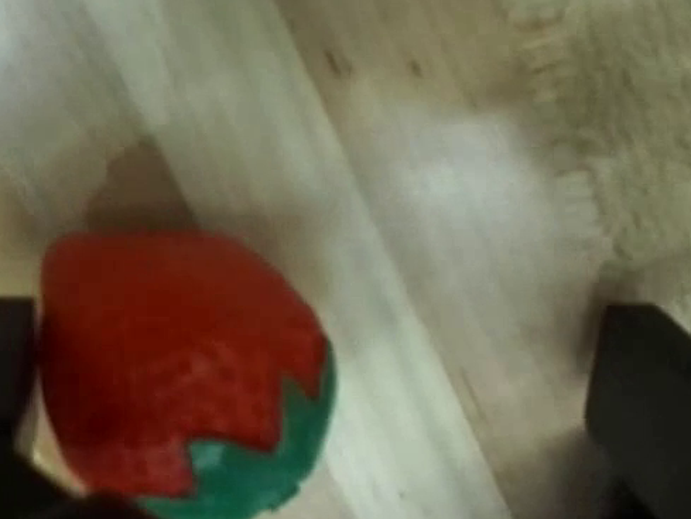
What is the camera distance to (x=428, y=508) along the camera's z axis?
0.197 metres

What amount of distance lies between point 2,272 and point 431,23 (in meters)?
0.084

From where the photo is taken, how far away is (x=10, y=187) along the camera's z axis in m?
0.168

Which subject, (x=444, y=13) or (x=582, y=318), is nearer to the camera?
(x=444, y=13)

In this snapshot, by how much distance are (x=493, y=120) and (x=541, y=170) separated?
0.035 ft

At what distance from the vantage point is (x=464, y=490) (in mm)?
195

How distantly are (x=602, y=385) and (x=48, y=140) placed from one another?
0.308 feet

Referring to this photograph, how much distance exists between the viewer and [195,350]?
13.8 centimetres

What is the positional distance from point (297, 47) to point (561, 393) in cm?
7.3

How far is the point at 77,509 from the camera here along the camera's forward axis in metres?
0.092

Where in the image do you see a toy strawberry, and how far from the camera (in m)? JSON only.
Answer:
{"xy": [168, 354], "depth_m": 0.137}

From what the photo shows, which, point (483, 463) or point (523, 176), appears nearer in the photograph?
point (523, 176)

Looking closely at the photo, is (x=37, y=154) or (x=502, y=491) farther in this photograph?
(x=502, y=491)

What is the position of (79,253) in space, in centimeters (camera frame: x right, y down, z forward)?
(-4.1, -0.1, 15.6)

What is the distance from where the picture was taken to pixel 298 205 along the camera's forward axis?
0.167 metres

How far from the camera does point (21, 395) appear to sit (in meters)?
0.125

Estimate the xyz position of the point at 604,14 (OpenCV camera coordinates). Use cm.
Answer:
(3.4, -3.3, 15.0)

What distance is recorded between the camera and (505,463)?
0.191m
